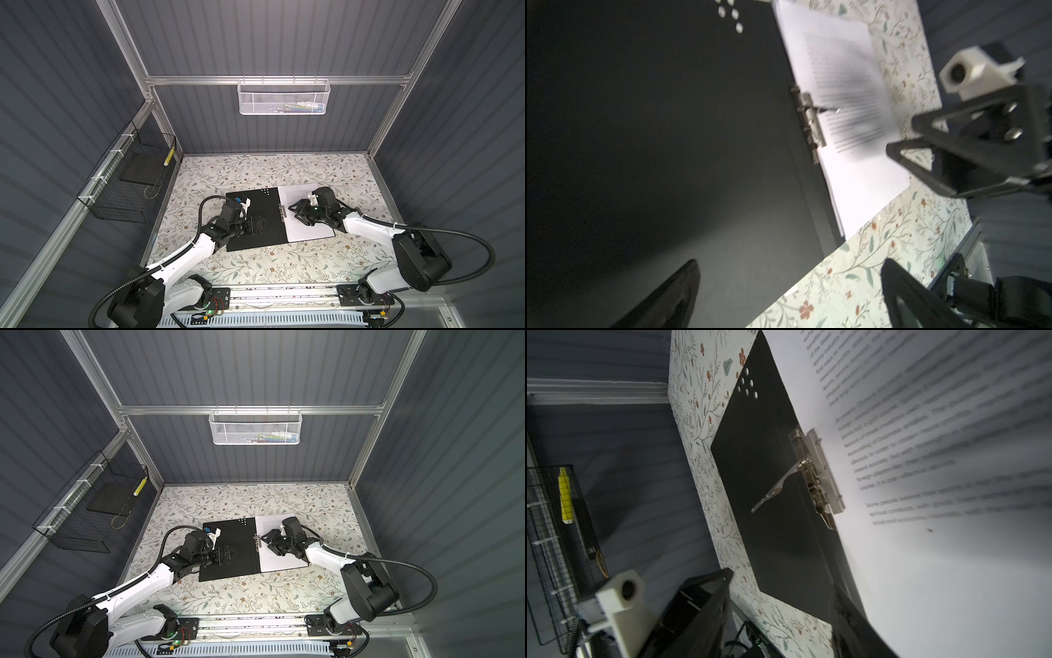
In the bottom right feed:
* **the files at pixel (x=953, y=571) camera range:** 10.8 centimetres
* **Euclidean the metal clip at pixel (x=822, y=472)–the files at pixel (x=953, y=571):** 10.6 centimetres
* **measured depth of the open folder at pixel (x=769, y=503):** 25.6 centimetres
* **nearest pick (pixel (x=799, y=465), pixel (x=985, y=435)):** Pixel (x=985, y=435)
